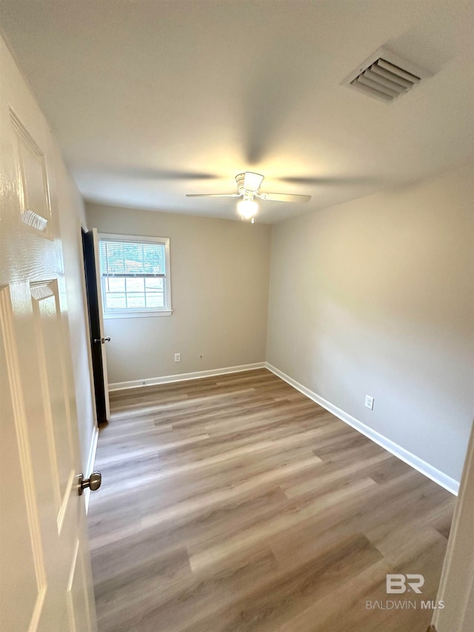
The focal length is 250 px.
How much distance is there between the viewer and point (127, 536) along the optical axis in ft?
5.13

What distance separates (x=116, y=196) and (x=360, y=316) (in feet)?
9.39

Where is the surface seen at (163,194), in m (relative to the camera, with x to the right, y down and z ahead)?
(-0.75, -1.23, 2.56)

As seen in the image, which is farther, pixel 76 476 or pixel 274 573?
pixel 274 573

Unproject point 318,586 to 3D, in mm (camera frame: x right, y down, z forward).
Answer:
(428, 1428, 1331)

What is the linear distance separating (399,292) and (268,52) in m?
2.02

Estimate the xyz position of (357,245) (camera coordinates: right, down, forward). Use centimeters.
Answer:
(125, -73, 261)

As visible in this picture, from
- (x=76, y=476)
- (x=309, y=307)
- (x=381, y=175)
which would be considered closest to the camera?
(x=76, y=476)

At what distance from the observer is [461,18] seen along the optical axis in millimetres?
783

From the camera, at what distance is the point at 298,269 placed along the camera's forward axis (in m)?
3.48

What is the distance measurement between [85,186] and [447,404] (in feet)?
11.9

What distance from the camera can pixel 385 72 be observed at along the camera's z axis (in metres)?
0.98

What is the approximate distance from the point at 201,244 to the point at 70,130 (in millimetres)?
2204

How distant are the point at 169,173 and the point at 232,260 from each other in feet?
6.19

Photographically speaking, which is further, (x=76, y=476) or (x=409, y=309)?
(x=409, y=309)

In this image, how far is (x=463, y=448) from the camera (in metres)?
1.88

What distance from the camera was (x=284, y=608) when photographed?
48.8 inches

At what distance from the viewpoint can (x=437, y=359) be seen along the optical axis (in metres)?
2.00

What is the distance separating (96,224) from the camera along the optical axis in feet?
9.89

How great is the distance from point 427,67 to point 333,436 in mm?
2714

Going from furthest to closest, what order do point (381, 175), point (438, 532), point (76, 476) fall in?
1. point (381, 175)
2. point (438, 532)
3. point (76, 476)

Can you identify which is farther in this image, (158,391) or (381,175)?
(158,391)

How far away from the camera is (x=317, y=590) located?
1312 millimetres
